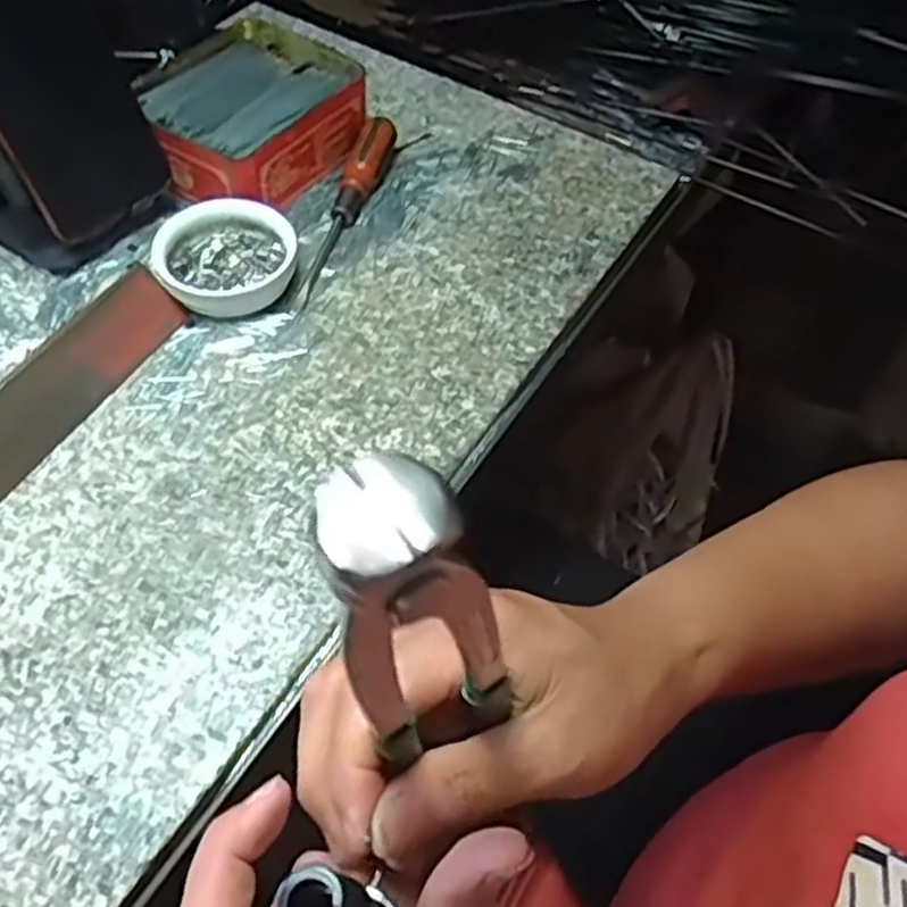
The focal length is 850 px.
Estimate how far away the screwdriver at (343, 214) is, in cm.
48.6
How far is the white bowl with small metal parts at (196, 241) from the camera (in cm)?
45.5
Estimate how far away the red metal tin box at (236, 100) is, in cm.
51.4
